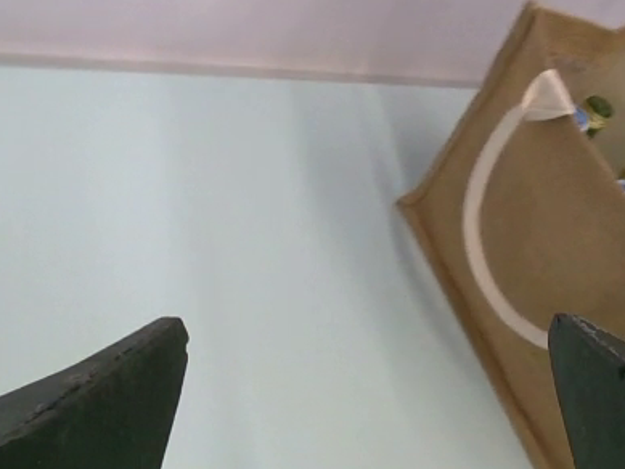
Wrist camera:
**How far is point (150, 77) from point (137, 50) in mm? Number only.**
33

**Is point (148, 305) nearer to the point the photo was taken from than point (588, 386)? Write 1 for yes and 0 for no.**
0

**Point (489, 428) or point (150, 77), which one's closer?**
point (489, 428)

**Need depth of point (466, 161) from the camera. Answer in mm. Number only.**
539

